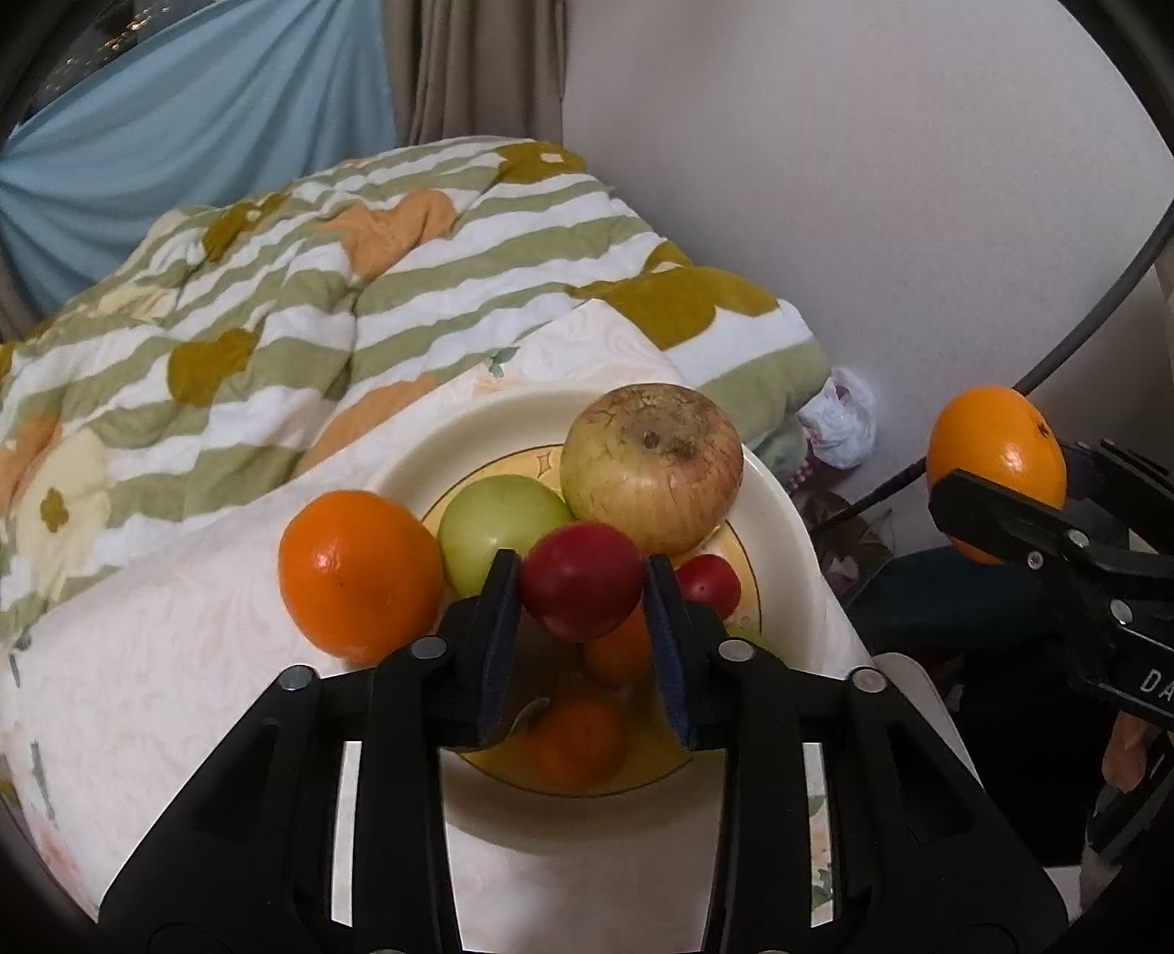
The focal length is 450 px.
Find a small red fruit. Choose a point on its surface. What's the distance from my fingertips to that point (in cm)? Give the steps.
Where the fingertips would meet: at (583, 566), depth ≈ 13.1 cm
Small red fruit: at (585, 571), depth ≈ 10.3 cm
Forward = object depth − fingertip depth = 10.3 − 13.1 = -2.8 cm
Right of the fingertips ≈ 0.0 cm
Down from the fingertips ≈ -0.6 cm
Total distance = √(forward² + right² + down²) = √((-2.8)² + 0.0² + (-0.6)²) = 2.9 cm
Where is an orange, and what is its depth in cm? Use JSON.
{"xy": [360, 568], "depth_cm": 11.7}
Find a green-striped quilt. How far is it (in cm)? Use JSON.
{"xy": [263, 336], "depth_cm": 43.0}
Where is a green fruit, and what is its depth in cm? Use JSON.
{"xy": [507, 511], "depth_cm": 15.3}
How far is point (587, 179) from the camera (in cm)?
73.6
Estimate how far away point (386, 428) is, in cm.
24.7
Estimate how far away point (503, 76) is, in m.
0.901
